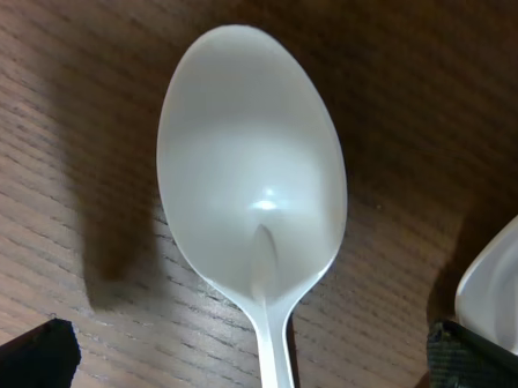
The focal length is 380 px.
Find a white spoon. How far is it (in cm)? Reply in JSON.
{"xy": [252, 183], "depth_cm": 8.0}
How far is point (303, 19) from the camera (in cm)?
7.1
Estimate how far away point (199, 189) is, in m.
0.080
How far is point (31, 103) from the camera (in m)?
0.081
